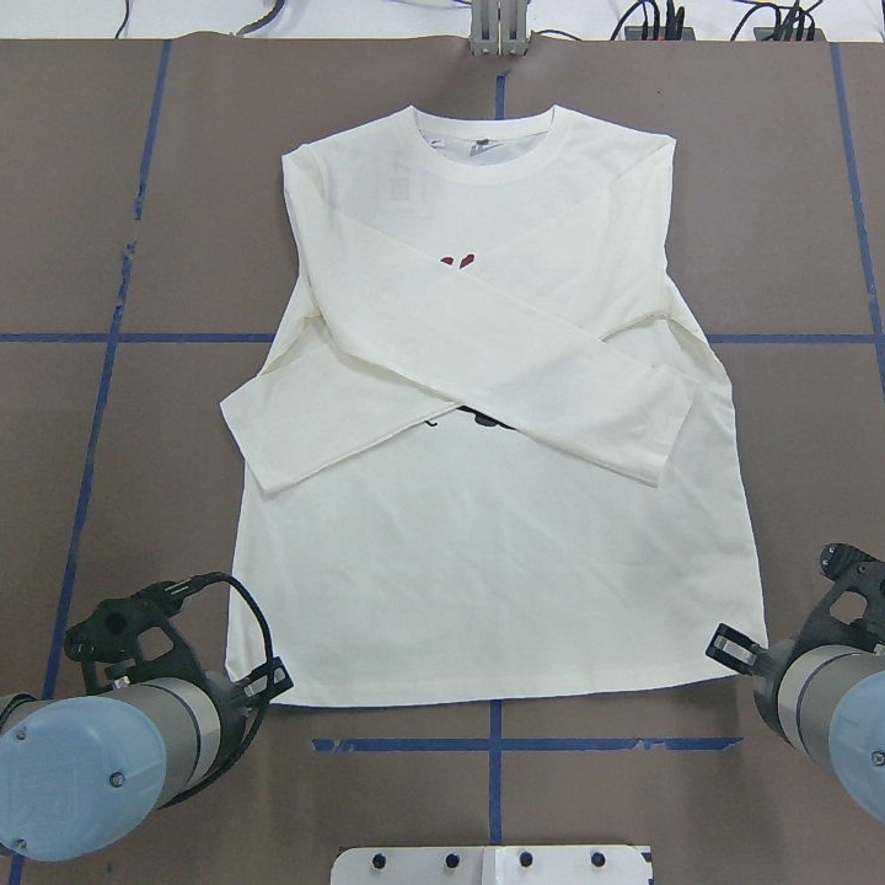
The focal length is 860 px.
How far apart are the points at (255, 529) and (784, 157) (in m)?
0.706
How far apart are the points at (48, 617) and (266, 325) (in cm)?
34.7
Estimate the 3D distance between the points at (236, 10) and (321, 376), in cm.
65.3
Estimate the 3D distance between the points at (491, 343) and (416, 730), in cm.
38.4
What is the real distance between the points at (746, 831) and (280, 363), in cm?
62.0
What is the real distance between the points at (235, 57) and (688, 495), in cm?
74.0
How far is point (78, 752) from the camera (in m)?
0.428
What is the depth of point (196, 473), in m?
0.844
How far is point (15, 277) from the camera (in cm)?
92.2
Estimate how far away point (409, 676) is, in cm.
76.9
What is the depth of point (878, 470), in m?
0.854
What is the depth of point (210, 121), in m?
0.981
